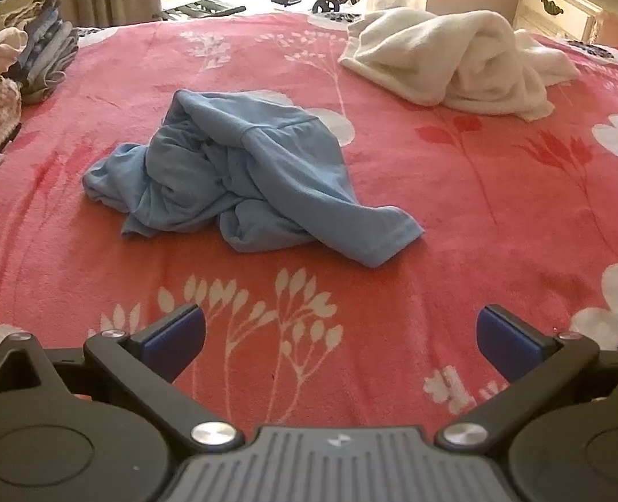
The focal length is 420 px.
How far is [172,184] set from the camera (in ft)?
1.116

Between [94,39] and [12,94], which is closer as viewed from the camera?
[12,94]

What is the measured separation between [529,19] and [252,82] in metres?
1.301

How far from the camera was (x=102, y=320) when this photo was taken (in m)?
0.303

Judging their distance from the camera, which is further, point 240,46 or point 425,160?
point 240,46

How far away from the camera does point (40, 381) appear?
0.070 metres

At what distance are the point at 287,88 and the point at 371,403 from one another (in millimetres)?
441

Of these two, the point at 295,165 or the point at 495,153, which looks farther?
the point at 495,153

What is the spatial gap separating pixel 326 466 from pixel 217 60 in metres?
0.669

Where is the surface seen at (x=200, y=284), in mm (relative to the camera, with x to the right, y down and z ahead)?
(-85, 27, 328)

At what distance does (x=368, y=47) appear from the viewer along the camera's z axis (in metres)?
0.607

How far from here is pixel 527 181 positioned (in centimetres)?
42.6

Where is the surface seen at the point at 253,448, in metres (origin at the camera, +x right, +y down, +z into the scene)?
(-0.009, 0.029, 0.058)

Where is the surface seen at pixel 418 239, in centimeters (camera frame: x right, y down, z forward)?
(9.3, -0.9, 35.9)

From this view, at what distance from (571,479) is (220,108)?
1.196 ft

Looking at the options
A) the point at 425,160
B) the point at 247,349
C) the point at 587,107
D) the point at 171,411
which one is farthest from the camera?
the point at 587,107

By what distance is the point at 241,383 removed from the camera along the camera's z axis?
272mm

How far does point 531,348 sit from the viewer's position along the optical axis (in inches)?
3.69

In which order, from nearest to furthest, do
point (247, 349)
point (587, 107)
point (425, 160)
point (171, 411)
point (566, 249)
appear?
point (171, 411)
point (247, 349)
point (566, 249)
point (425, 160)
point (587, 107)

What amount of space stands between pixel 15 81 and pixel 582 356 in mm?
708

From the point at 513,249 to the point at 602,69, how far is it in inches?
25.17

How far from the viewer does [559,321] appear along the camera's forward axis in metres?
0.301

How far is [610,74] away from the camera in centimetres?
65.5
